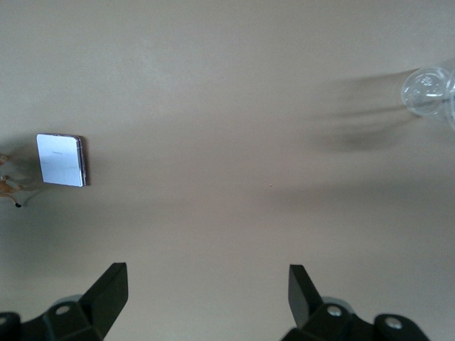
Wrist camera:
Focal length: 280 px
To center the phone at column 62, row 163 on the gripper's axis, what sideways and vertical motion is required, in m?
0.265 metres left, 0.040 metres up
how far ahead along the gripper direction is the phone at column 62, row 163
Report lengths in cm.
30.1 centimetres
